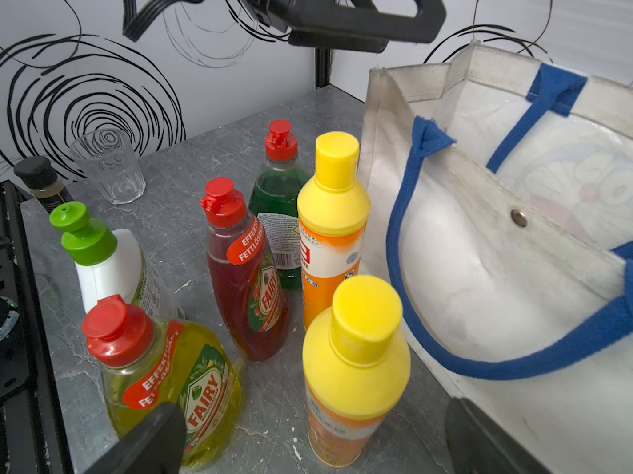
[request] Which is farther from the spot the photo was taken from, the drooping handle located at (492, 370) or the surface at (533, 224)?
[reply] Of the drooping handle located at (492, 370) and the surface at (533, 224), the more distant from the viewpoint is the drooping handle located at (492, 370).
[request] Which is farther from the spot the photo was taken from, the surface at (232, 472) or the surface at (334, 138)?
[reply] Of the surface at (232, 472) and the surface at (334, 138), the more distant from the viewpoint is the surface at (232, 472).
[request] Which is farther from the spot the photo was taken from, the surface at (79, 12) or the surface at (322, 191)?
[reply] Of the surface at (79, 12) and the surface at (322, 191), the more distant from the viewpoint is the surface at (79, 12).
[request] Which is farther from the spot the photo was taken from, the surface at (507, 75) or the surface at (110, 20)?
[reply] Of the surface at (507, 75) and the surface at (110, 20), the more distant from the viewpoint is the surface at (110, 20).
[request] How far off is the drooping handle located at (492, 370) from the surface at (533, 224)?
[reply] The straight-line distance between the surface at (533, 224) and the drooping handle located at (492, 370) is 10.8 cm.
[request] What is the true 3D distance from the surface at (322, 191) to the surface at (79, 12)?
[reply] The surface at (322, 191) and the surface at (79, 12) are 57.8 cm apart.
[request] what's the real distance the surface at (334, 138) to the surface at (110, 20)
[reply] The surface at (334, 138) and the surface at (110, 20) sit about 57.1 cm from each other.
